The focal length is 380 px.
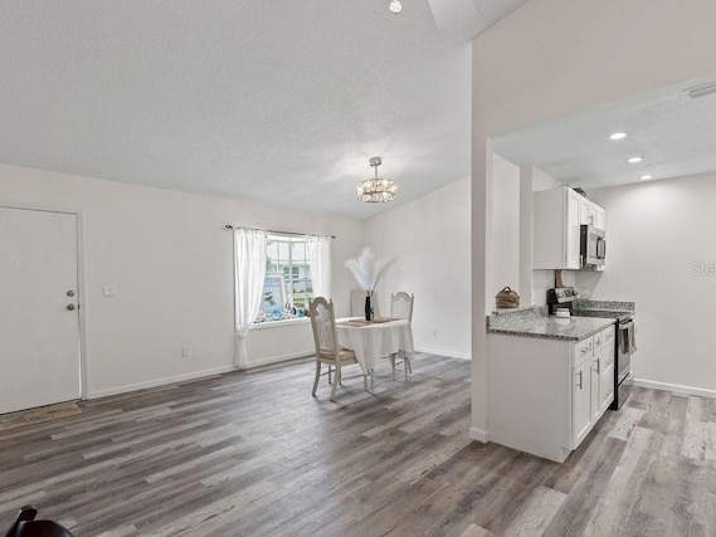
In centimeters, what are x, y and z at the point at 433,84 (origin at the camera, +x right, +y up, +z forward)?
(67, 163, 335)

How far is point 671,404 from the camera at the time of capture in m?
3.69

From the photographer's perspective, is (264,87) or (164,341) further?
(164,341)

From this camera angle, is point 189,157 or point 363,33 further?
point 189,157

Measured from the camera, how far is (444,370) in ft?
16.5

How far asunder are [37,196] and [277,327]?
317 cm

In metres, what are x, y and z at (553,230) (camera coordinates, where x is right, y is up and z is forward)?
(1.89, 0.37, 3.64)

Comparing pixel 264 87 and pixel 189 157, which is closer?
pixel 264 87

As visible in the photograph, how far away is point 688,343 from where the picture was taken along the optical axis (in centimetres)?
405

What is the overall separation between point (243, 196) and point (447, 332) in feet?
11.9

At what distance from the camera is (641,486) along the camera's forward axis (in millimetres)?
2270

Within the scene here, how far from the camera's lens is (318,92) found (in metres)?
3.22

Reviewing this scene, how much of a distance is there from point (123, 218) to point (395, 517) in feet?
13.6

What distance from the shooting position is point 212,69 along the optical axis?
9.19 feet

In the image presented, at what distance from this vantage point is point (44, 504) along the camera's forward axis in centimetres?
221

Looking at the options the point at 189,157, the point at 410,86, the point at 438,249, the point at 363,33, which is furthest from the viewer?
the point at 438,249

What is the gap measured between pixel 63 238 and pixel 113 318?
974mm

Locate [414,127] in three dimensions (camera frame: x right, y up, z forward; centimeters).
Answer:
(60, 149, 399)

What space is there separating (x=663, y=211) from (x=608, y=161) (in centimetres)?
124

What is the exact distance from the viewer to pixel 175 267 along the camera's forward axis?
472cm

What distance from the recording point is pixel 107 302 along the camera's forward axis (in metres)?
4.21

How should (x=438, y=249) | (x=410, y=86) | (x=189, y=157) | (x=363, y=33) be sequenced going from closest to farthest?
(x=363, y=33)
(x=410, y=86)
(x=189, y=157)
(x=438, y=249)

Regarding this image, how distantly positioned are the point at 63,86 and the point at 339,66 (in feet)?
6.54
